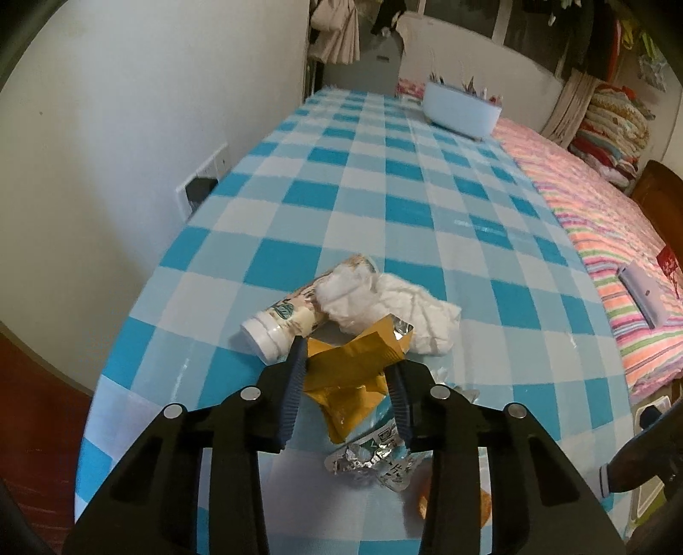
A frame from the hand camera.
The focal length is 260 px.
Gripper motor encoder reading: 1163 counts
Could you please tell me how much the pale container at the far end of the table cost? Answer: I'm sorry, but the photo doesn't show how much it cost.
What's the camera depth reading for the plastic bottle seen at (286, 316)? Answer: 0.154 m.
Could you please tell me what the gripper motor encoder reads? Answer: The gripper motor encoder reads 1163 counts.
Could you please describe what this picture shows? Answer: A black gripper is holding a piece of crumpled packaging over a long table with a checkered cover, where a bottle and other litter lie, with a bed alongside.
Find the depth of the point seen at (371, 459). Answer: 0.123 m.
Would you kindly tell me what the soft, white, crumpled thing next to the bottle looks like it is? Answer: It looks like a crumpled tissue.
Camera-to-spot at pixel (225, 410) range? Answer: 0.066 m.
So is the crumpled yellow wrapper seen at (350, 366) further from the camera than 0.2 m, would you say? Answer: No.
